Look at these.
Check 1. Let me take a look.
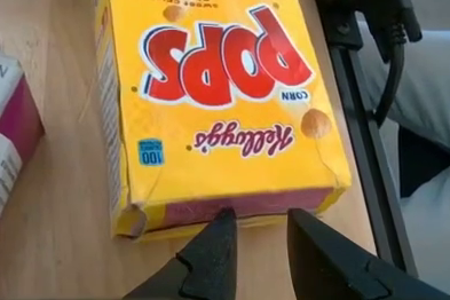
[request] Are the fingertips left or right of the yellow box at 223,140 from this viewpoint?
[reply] right
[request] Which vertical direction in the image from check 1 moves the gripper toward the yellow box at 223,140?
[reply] up
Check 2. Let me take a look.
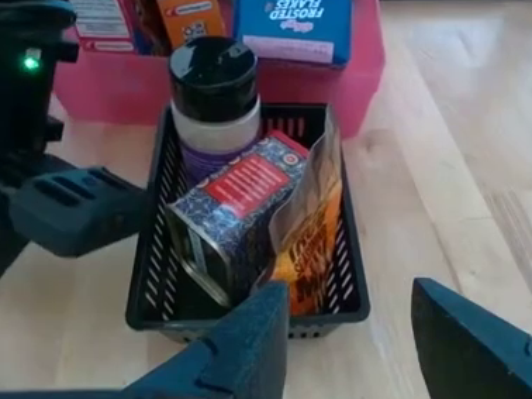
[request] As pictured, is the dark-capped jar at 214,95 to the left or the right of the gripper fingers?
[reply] left
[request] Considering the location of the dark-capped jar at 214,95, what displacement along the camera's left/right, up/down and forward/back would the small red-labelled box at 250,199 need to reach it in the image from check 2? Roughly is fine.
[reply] left: 16 mm, up: 50 mm and back: 11 mm
